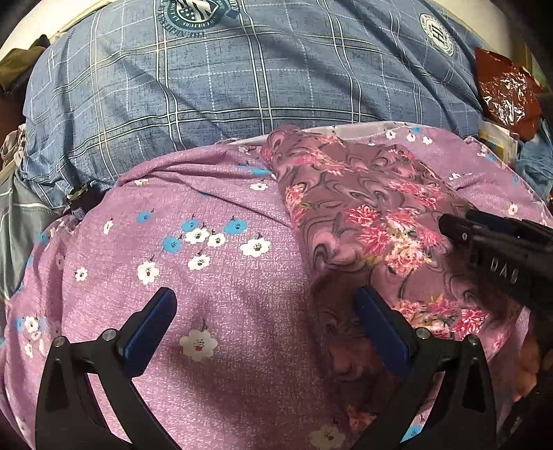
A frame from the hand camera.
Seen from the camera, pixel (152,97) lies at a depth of 25.7 cm.
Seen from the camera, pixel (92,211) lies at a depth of 25.0 cm.
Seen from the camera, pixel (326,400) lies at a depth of 9.0 cm.
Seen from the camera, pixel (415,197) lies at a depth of 14.8 cm.
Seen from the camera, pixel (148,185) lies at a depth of 27.3 cm.
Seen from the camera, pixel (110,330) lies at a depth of 6.3 cm.
